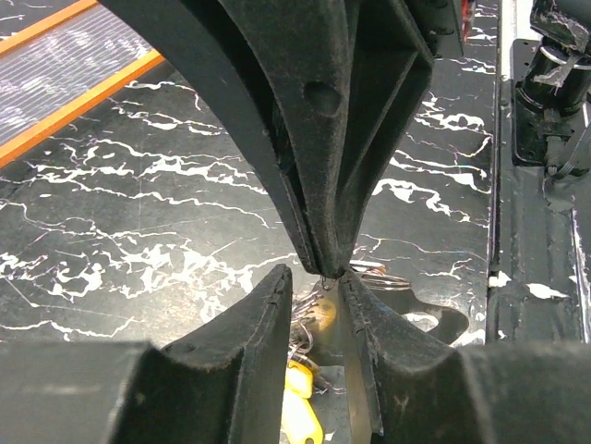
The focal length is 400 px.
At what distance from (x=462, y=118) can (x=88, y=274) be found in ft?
1.272

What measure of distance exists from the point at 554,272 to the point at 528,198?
0.246ft

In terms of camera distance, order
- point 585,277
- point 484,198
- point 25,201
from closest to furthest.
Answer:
point 585,277 < point 484,198 < point 25,201

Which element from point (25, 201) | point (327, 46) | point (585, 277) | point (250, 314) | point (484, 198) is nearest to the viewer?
point (327, 46)

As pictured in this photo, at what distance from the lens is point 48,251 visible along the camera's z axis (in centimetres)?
36.1

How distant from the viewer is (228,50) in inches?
3.13

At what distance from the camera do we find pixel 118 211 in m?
0.379

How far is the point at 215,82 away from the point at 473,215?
311 mm

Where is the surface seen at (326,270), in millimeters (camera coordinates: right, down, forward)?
(11, 17, 139)

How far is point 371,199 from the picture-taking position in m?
0.364

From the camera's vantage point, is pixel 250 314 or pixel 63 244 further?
pixel 63 244

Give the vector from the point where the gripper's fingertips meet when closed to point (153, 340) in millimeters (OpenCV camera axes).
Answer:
(-114, 71, 159)

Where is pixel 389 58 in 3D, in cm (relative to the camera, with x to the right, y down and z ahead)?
(2.7, -4.6, 11.2)

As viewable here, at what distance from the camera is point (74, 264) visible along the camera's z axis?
0.352 meters

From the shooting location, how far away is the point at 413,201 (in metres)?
0.359

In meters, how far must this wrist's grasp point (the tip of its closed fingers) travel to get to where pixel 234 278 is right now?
0.193

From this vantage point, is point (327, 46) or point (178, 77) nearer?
point (327, 46)

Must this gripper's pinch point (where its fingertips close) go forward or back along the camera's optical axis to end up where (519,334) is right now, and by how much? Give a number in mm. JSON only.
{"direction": "forward", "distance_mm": 140}

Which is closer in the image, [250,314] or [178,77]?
[250,314]

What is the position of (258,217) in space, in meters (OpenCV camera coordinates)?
(-0.033, -0.004, 0.363)

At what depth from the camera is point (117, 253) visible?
13.92 inches

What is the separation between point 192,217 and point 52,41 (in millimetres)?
355

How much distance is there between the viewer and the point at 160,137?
1.404 feet

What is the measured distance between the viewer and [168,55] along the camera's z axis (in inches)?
3.40

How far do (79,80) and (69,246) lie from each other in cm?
23.0

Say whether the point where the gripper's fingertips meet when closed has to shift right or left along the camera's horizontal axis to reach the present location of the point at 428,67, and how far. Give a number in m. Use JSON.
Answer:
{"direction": "right", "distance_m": 0.035}

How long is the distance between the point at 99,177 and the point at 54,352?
1.353ft
